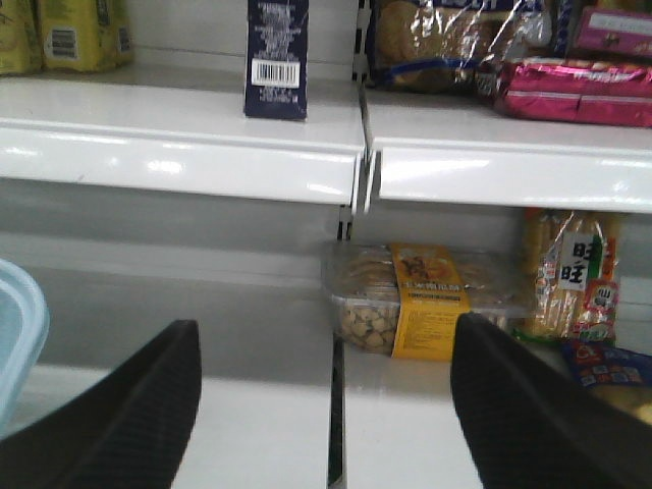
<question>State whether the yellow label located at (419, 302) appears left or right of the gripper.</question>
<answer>right</answer>
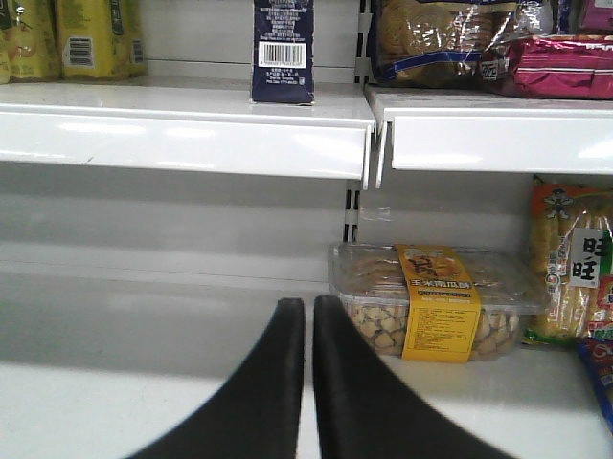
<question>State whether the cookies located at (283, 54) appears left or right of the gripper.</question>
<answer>left</answer>
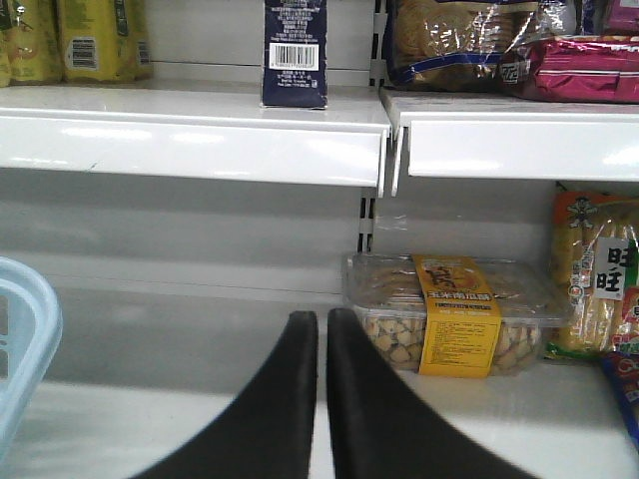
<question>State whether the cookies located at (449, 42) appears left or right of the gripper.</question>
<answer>right</answer>
